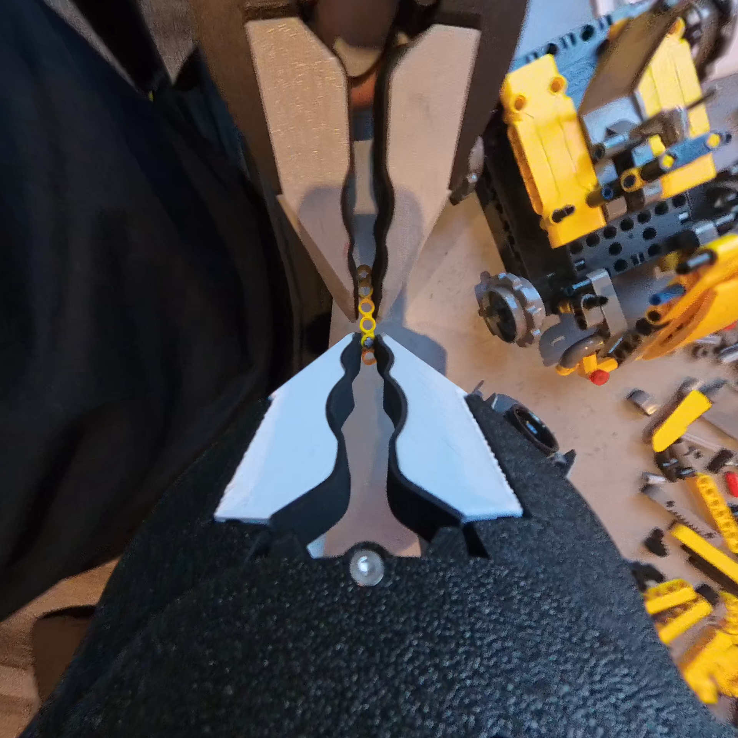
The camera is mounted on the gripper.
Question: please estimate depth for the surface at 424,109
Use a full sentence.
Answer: The depth of the surface at 424,109 is 3.8 in.

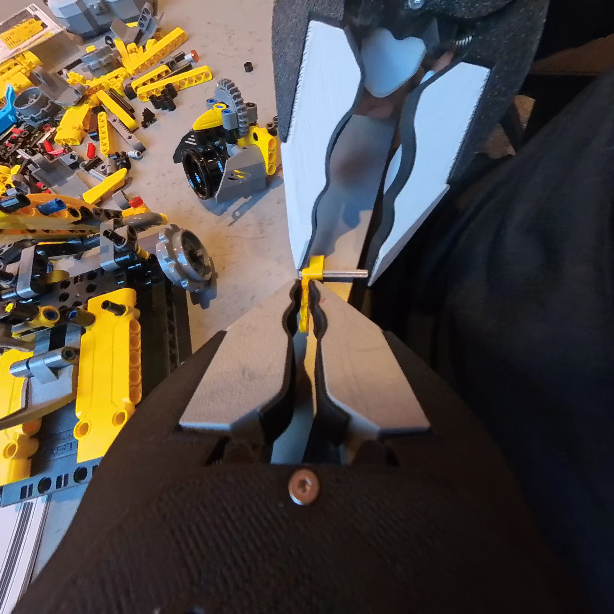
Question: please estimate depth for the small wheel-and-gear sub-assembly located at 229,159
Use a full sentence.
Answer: The depth of the small wheel-and-gear sub-assembly located at 229,159 is 6.1 in.

